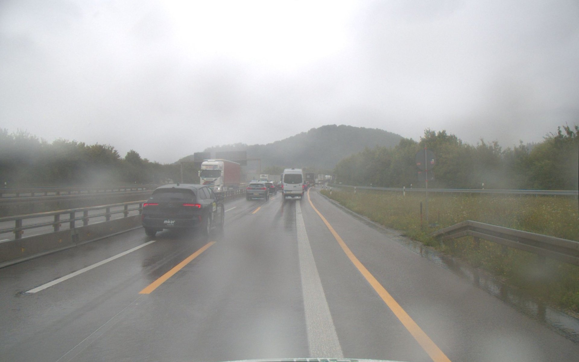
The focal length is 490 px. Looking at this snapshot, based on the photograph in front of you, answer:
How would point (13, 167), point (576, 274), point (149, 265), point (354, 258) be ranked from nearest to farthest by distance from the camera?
point (576, 274) → point (354, 258) → point (149, 265) → point (13, 167)

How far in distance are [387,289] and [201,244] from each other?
6656 mm

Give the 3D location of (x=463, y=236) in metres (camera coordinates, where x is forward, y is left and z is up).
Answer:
(11.06, -3.85, -1.27)

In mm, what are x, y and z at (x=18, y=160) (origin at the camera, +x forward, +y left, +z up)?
(69103, 39163, 2391)

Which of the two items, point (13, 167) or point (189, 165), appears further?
point (13, 167)

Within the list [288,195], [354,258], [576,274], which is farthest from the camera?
[288,195]

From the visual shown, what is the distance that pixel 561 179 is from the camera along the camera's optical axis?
41645 mm

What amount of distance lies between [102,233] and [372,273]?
778 centimetres

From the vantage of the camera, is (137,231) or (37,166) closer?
(137,231)

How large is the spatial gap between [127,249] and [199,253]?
2653 millimetres

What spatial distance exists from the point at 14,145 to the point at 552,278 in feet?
235

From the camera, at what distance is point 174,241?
12.6 metres

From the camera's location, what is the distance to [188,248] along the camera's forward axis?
41.4ft

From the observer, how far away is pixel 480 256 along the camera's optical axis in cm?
953

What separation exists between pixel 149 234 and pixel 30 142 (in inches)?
2647

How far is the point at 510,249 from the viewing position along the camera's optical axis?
8939mm

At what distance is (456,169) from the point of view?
194 feet

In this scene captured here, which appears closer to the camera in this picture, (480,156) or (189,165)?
(189,165)

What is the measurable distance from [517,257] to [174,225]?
8.07 metres

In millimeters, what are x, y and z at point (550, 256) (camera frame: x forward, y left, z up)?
(7399, -3893, -1138)

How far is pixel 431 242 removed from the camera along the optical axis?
12763 mm

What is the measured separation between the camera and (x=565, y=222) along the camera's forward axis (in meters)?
15.0

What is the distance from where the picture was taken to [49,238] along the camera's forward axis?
1018cm
